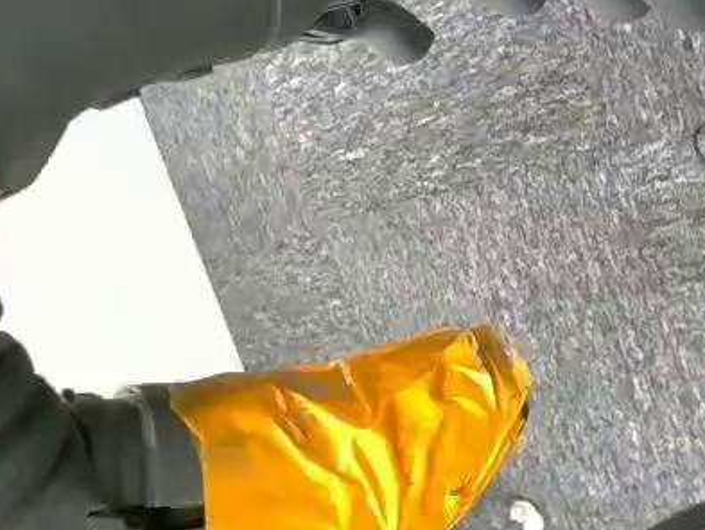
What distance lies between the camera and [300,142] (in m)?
1.08

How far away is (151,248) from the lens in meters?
1.38

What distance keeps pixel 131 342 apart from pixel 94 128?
349mm

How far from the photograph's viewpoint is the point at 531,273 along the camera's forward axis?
84.1 cm

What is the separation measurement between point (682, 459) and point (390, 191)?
1.533 ft

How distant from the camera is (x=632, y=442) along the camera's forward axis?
0.82 metres

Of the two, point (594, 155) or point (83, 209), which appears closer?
point (594, 155)

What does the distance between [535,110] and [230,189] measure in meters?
0.62

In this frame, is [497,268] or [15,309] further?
[15,309]

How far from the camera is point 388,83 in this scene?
916mm

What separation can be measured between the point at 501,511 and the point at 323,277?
407 millimetres

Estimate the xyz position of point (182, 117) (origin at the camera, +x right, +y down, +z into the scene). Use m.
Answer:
(-0.263, -0.238, 1.303)

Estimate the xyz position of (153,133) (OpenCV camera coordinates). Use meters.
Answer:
(-0.325, -0.224, 1.388)

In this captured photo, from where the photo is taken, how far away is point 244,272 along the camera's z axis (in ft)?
4.29

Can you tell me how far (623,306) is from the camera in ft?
2.50

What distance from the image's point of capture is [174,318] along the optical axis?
1393 millimetres

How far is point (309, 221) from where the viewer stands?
3.703 ft

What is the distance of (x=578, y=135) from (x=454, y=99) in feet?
0.54

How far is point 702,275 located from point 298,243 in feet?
2.08

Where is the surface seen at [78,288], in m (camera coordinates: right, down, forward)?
(-0.406, 0.032, 1.301)
